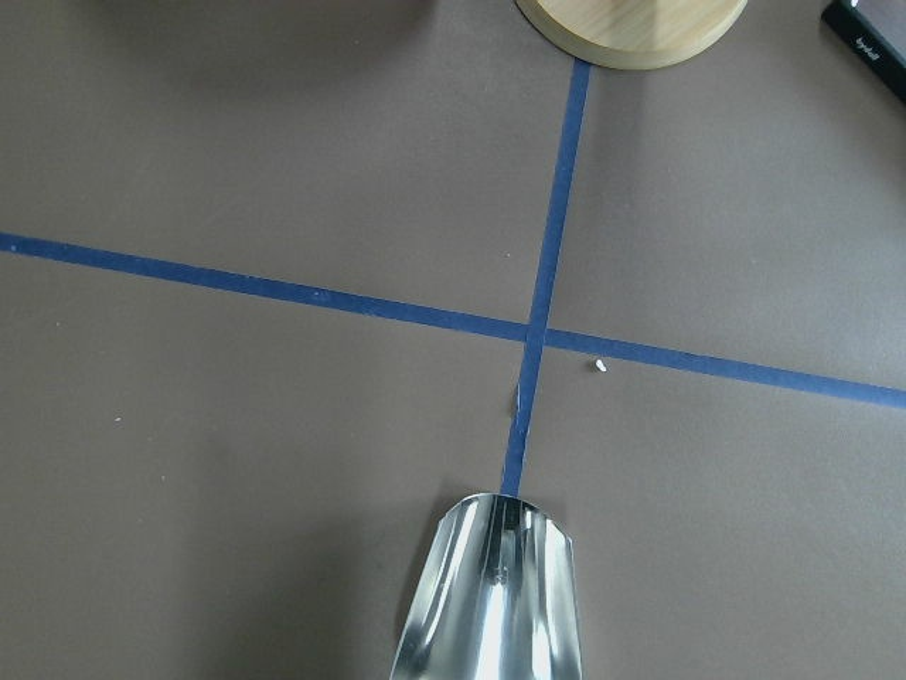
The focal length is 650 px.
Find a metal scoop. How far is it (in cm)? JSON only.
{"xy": [491, 615], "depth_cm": 33.2}
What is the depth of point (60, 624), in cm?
34.3
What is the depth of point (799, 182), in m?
0.374
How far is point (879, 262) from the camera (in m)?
0.374
